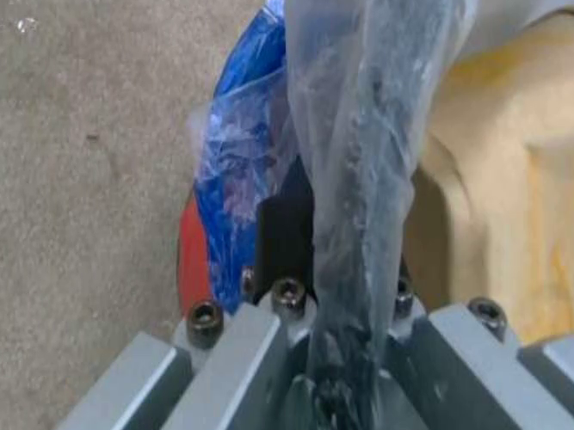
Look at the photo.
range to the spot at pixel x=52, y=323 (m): 0.328
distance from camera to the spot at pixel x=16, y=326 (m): 0.314
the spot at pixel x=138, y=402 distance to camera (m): 0.069
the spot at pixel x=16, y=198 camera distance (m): 0.327
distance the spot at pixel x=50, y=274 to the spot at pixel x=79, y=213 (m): 0.044
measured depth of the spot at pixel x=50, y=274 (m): 0.333
